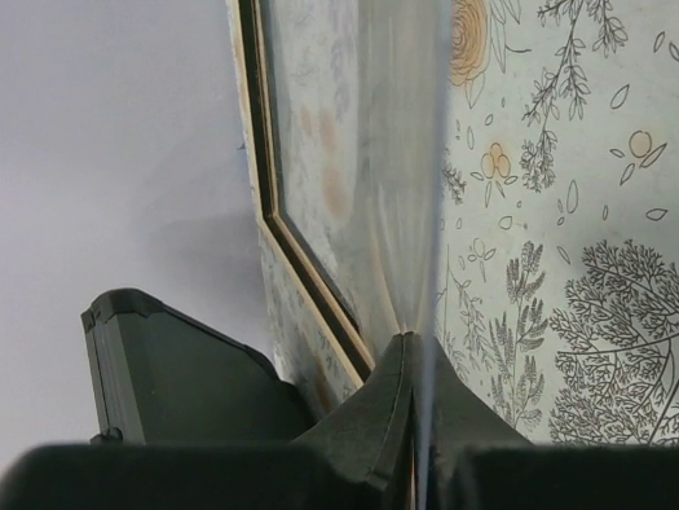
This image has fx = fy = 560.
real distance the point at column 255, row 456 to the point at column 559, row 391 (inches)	7.5
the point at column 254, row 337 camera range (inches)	29.1
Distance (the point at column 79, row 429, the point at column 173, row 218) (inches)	11.4
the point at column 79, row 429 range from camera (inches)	27.3
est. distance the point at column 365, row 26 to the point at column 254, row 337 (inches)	20.8
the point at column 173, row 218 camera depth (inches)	24.0
